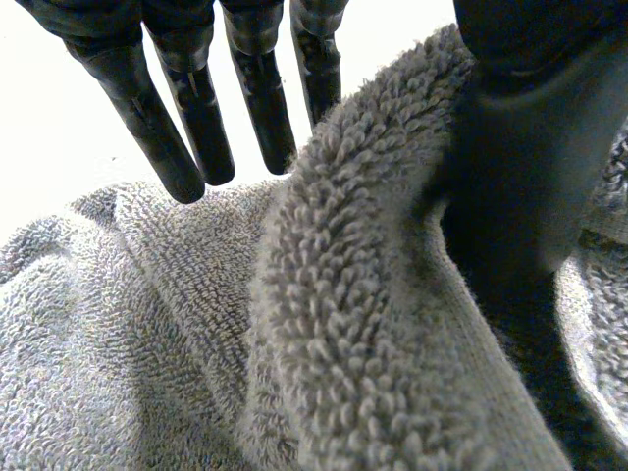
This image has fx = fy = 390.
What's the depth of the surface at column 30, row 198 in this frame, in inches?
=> 22.8
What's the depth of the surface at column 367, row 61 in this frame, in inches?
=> 28.3
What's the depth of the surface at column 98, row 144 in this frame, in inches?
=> 23.4
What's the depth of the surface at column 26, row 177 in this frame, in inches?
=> 22.5
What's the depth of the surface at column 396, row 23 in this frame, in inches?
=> 28.5
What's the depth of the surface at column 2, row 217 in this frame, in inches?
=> 22.6
